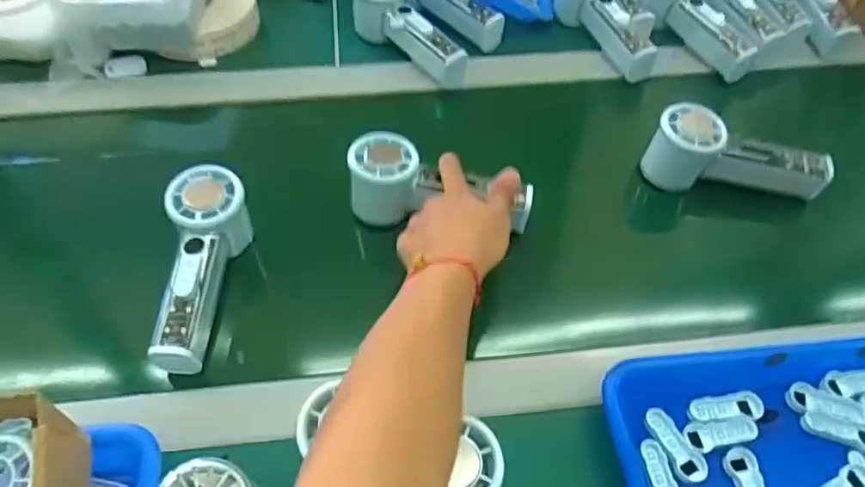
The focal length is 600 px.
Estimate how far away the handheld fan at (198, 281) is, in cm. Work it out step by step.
Endpoints: (213, 165), (189, 375)
True span ≈ 15.9 cm
Span in the image = √((213 − 189)² + (375 − 165)²) = 211 px
Depth = focal length × true span / span in the image = 600 × 15.9 / 211 = 45.2 cm
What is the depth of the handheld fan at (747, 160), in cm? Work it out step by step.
Endpoints: (659, 117), (830, 183)
True span ≈ 16.3 cm
Span in the image = √((830 − 659)² + (183 − 117)²) = 183 px
Depth = focal length × true span / span in the image = 600 × 16.3 / 183 = 53.4 cm
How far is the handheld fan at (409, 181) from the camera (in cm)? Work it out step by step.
Endpoints: (349, 177), (533, 187)
True span ≈ 15.5 cm
Span in the image = √((533 − 349)² + (187 − 177)²) = 184 px
Depth = focal length × true span / span in the image = 600 × 15.5 / 184 = 50.5 cm
